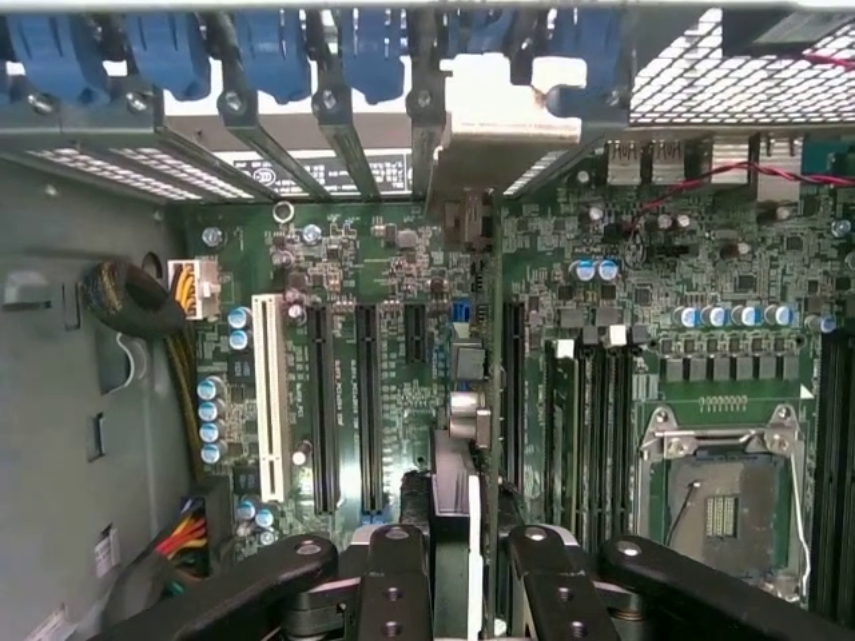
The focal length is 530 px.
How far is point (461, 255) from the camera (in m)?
0.223
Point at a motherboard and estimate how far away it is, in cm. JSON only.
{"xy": [657, 354], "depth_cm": 22.9}
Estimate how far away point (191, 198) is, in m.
0.201
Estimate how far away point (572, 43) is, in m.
0.099
